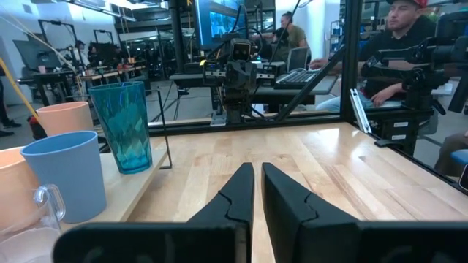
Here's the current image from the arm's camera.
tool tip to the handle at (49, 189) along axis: 11cm.
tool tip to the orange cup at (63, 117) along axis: 27cm.
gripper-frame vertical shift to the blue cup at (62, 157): 6cm down.
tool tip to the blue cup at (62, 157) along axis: 15cm.
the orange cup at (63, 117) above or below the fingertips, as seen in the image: Above.
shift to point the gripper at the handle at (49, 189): 20cm to the left; 8cm down.
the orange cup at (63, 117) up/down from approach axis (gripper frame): 5cm down.
